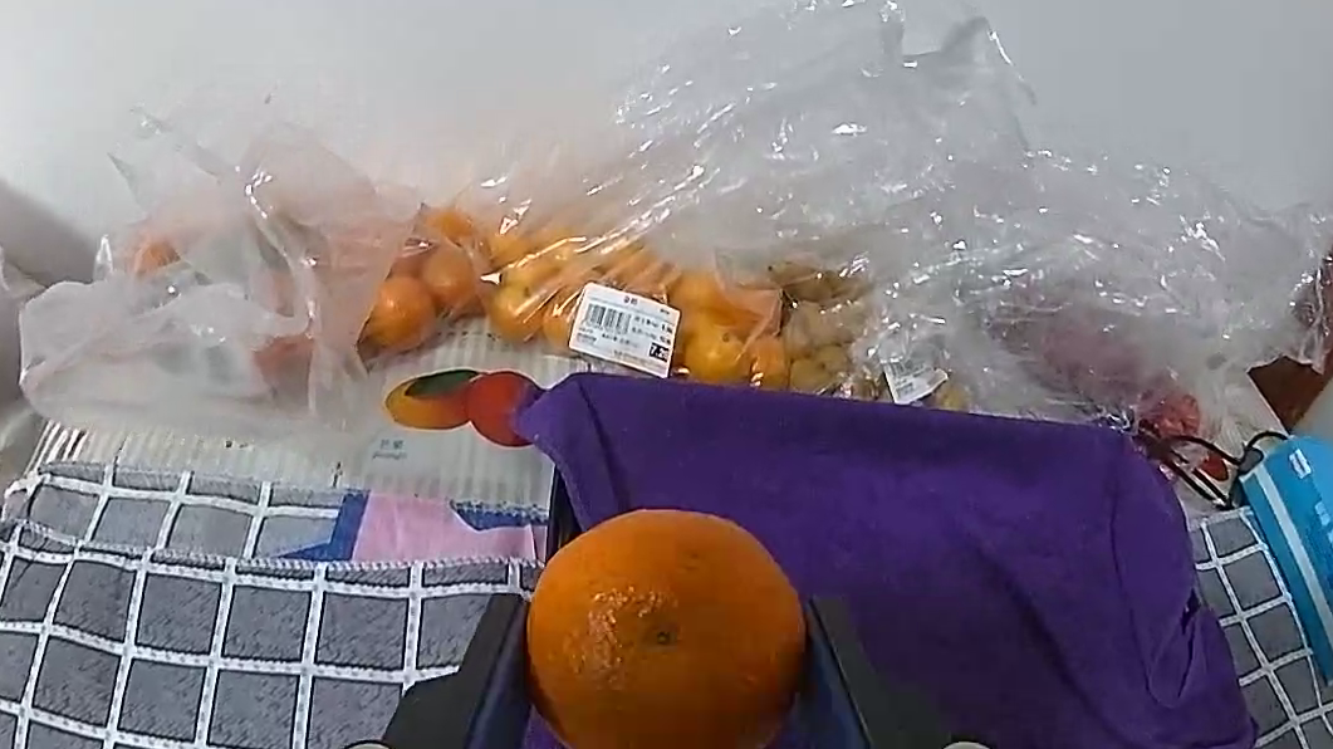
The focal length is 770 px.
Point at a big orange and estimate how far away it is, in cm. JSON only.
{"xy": [666, 621], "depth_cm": 9.8}
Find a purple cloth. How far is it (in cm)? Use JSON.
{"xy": [1008, 569], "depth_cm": 35.5}
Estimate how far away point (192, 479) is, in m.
0.309
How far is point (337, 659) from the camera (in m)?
0.273
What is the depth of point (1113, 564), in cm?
36.8
